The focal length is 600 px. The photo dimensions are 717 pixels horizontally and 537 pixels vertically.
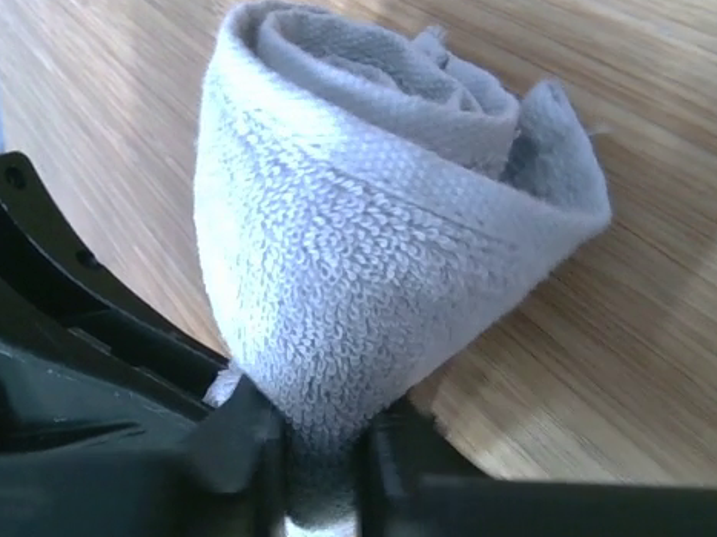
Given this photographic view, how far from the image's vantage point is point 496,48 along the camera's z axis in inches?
4.76

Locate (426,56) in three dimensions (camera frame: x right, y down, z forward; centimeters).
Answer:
(1.4, -4.3, 12.4)

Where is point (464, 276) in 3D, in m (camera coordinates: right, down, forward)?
(0.016, 0.001, 0.093)

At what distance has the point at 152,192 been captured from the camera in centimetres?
27.3

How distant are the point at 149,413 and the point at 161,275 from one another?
14.6 centimetres

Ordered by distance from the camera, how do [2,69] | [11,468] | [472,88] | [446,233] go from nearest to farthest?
[11,468], [446,233], [472,88], [2,69]

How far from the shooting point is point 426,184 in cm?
8.8

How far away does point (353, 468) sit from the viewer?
107mm

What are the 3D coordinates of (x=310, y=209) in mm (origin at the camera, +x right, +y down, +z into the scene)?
(-7, -9, 92)

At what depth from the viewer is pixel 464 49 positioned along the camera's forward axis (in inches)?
5.00

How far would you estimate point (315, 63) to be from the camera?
99 mm

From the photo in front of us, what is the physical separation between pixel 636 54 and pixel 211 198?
0.245 feet

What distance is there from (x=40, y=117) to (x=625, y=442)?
0.405 m

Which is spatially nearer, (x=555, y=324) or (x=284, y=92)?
(x=284, y=92)

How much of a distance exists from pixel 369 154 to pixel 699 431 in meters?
0.076

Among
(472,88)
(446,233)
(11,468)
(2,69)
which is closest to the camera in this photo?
(11,468)

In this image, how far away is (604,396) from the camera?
0.119m

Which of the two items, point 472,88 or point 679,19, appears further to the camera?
point 472,88

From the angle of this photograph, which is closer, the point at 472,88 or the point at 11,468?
the point at 11,468

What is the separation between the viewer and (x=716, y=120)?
0.309 feet

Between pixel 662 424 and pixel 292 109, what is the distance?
0.086m

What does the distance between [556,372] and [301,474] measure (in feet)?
0.188

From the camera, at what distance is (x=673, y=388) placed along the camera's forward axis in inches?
4.25
